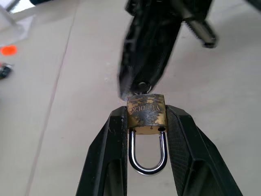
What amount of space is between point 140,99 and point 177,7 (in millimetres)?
68

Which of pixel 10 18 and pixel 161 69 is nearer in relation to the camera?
pixel 161 69

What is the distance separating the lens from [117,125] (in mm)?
75

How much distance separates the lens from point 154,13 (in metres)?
0.108

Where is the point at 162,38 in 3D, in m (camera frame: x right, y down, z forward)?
(0.022, -0.042, 0.111)

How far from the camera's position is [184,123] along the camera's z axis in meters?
0.072

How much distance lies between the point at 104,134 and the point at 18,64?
0.415 meters

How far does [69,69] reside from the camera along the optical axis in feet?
1.046

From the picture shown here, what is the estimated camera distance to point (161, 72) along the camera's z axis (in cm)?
11.7

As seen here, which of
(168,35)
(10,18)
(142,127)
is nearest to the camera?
(142,127)

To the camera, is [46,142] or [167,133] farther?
[46,142]

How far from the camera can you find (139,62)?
0.361 ft

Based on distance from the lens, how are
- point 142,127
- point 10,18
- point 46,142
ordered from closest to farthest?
point 142,127 → point 46,142 → point 10,18

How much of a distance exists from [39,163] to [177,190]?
8.05 inches

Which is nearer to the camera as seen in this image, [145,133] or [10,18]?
[145,133]

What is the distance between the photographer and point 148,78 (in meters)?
0.114

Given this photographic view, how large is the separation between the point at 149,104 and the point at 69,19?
0.480 metres

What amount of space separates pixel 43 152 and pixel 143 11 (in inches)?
8.53

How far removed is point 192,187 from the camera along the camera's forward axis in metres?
0.063

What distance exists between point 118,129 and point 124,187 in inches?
0.94

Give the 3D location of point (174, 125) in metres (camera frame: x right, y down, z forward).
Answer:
(0.022, 0.013, 0.078)

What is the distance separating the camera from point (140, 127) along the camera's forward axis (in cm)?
8.9

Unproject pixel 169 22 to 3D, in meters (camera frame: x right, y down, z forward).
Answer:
(0.027, -0.054, 0.113)
